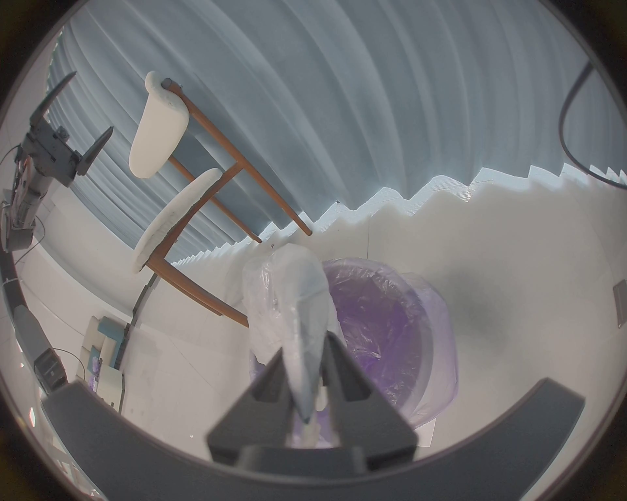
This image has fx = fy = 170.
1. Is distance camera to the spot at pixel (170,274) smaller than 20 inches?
yes
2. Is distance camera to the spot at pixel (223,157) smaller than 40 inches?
yes
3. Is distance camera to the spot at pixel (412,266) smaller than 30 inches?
yes
